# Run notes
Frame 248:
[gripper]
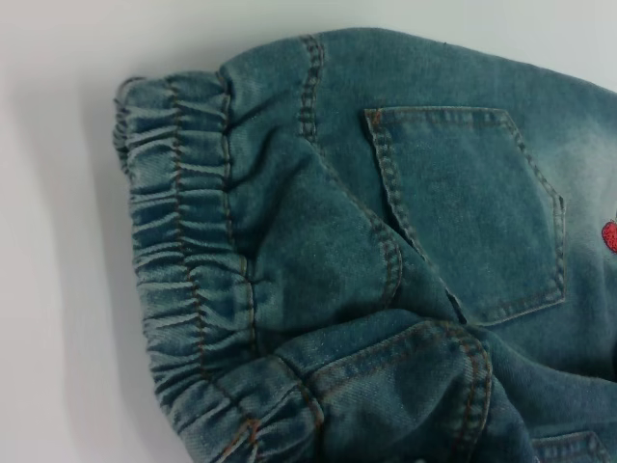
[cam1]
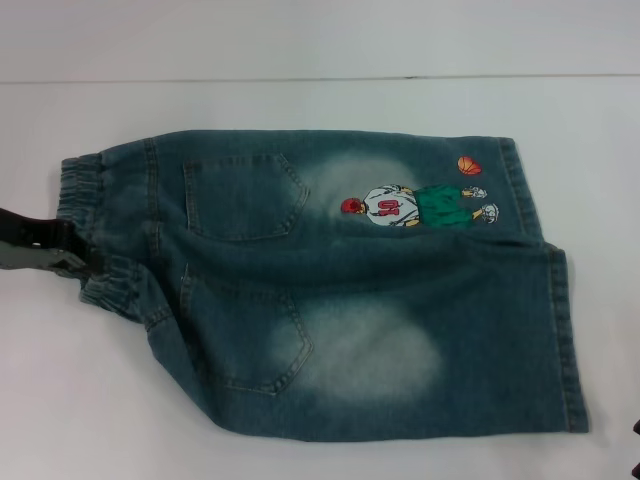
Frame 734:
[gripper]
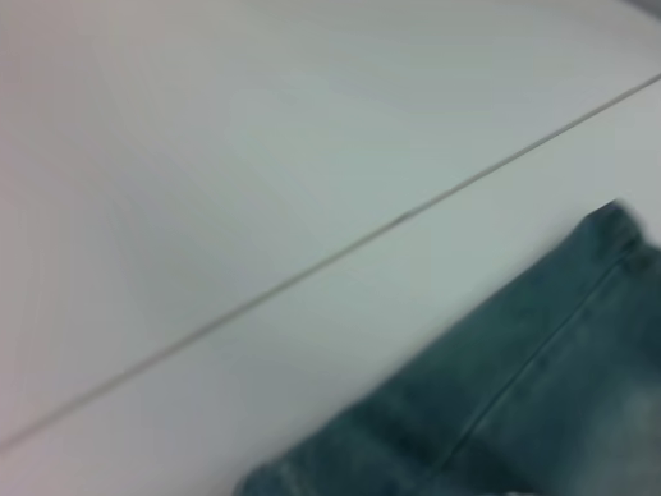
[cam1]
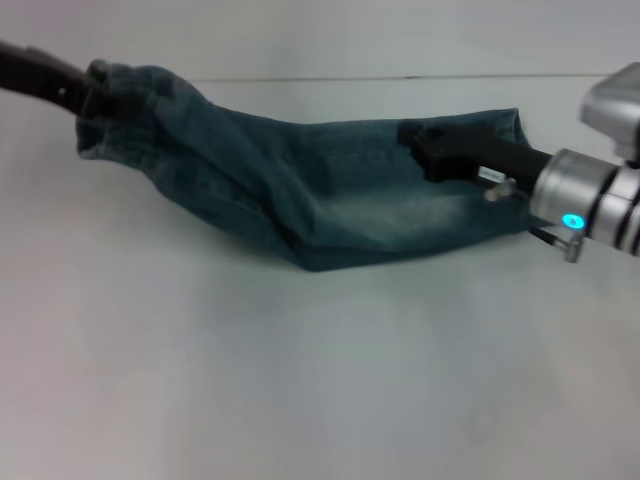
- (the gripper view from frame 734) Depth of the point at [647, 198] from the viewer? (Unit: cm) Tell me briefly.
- About 60.6 centimetres from the camera.
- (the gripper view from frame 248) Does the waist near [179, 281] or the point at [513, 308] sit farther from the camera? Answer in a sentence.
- My answer is the point at [513, 308].
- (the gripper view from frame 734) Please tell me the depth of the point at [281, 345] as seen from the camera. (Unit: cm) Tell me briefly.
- 45.1 centimetres, roughly.
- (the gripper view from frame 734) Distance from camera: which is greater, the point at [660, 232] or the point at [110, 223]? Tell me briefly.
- Looks like the point at [660, 232].
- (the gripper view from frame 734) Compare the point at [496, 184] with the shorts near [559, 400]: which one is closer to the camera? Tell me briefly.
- Going with the shorts near [559, 400].
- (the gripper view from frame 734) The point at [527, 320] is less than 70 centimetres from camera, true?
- yes
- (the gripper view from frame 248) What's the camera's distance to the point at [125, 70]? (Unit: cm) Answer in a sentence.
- That's 22.8 centimetres.
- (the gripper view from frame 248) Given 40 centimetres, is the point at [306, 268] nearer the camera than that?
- yes
